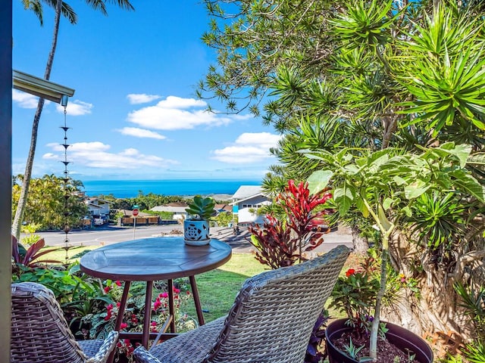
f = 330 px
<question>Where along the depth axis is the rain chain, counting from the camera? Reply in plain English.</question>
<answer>It's 5.09m away.</answer>
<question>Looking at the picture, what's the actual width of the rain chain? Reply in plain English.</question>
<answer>About 0.11m.</answer>
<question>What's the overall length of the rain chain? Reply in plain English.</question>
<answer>I make the rain chain about 2.50m.</answer>
